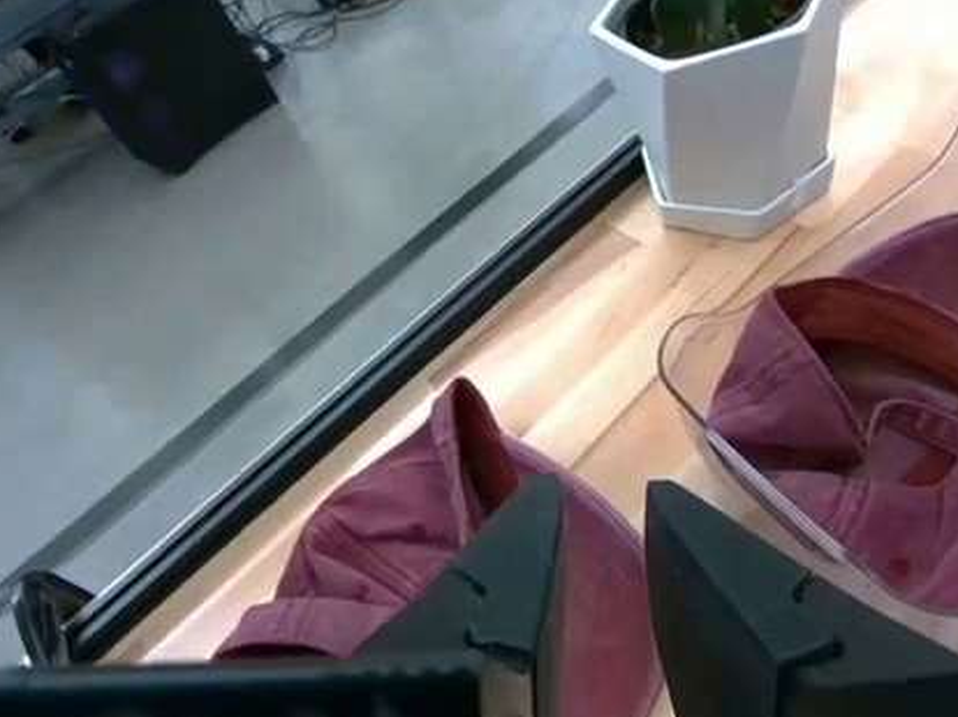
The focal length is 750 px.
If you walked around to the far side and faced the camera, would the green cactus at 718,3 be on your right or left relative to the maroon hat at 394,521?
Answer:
Left.
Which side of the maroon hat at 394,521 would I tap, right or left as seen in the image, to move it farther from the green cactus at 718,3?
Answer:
Right.
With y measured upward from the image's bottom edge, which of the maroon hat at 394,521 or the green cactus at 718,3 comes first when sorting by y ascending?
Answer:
The maroon hat.
